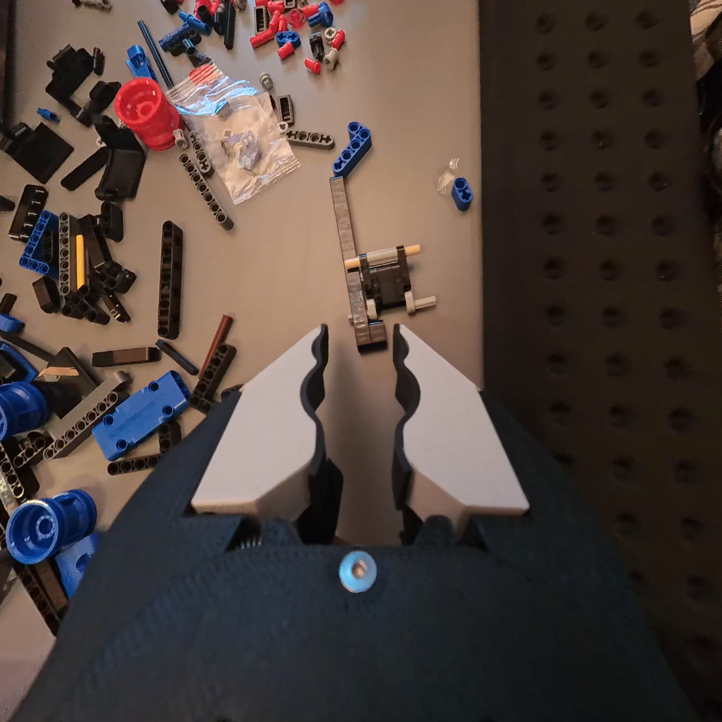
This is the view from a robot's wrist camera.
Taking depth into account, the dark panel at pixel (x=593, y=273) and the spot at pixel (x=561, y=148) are 6.4 cm apart.
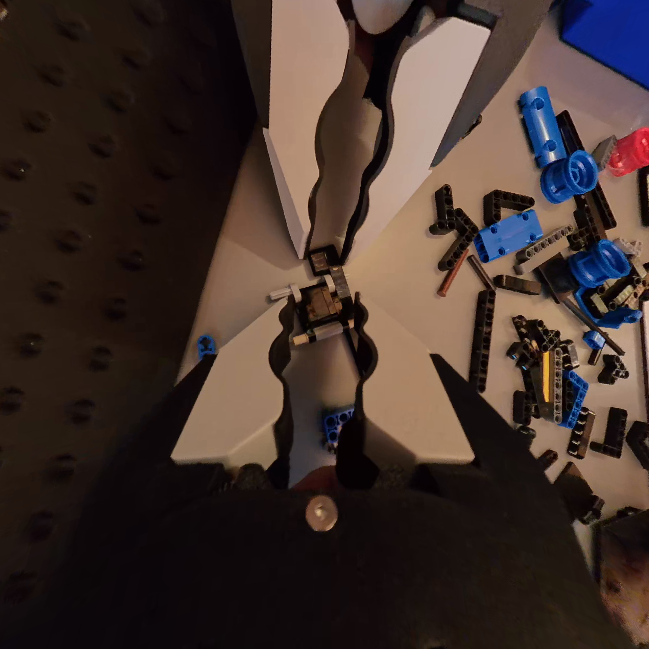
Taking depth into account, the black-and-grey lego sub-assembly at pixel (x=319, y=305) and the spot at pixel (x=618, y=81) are 35.5 cm apart.
